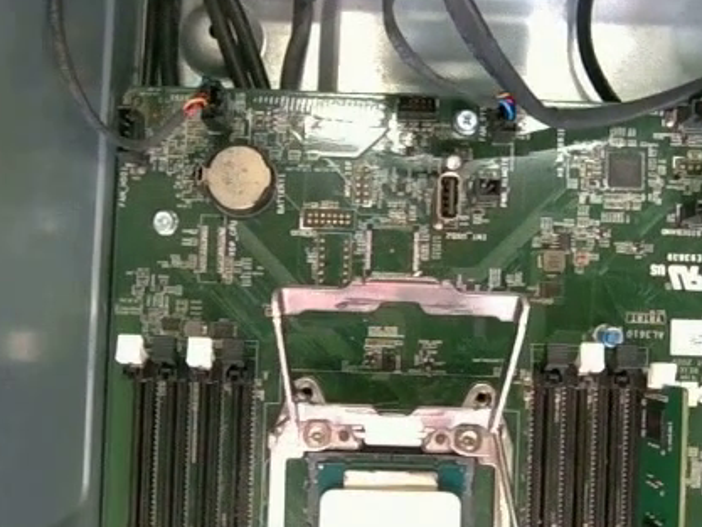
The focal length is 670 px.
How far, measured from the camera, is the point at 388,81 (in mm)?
232

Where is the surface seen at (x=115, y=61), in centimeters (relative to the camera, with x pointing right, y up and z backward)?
(-7.4, 6.3, -22.0)

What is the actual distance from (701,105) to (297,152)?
12.5 centimetres

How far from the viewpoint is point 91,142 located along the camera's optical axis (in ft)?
0.681

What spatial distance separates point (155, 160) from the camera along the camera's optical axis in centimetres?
22.0

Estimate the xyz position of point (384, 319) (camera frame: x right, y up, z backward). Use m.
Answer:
(0.011, -0.018, -0.210)

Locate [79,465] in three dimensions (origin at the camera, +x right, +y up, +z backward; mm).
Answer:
(-81, -60, -199)

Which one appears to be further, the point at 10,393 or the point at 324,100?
the point at 324,100

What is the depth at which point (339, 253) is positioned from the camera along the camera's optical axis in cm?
21.4

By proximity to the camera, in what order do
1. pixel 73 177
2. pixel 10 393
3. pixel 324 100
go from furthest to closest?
pixel 324 100
pixel 73 177
pixel 10 393

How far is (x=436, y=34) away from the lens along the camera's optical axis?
0.766 feet

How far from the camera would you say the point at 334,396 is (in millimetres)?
209

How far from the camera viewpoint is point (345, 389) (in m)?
0.209

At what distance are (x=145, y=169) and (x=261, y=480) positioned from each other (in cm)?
10.5

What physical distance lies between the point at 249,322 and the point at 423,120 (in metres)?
0.085

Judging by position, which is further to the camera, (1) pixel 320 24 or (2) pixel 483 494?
(1) pixel 320 24

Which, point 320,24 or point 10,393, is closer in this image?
point 10,393

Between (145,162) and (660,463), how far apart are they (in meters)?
0.182

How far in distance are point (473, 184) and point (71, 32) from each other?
0.123m

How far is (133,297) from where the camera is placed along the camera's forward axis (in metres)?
0.215

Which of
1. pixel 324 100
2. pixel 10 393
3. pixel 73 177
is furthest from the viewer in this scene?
pixel 324 100

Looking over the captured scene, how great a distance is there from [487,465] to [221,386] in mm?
86

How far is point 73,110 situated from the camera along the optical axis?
19.6 centimetres
